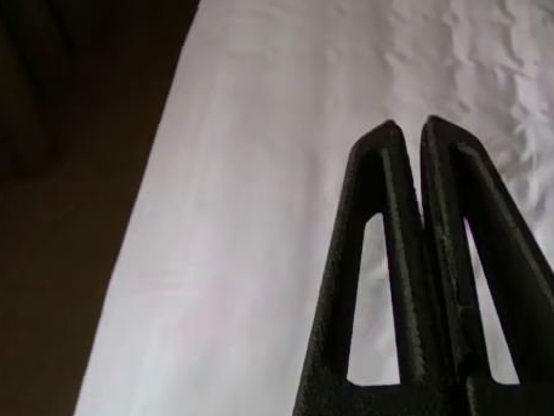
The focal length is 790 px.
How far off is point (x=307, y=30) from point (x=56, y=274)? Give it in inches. about 30.0 in
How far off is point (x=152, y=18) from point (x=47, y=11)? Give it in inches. about 12.7 in
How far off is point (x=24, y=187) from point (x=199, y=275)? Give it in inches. about 37.7 in
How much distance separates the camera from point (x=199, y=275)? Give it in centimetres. about 67.5 cm
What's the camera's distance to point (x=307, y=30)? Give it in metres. about 0.846 m
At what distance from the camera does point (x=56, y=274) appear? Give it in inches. about 55.4 in
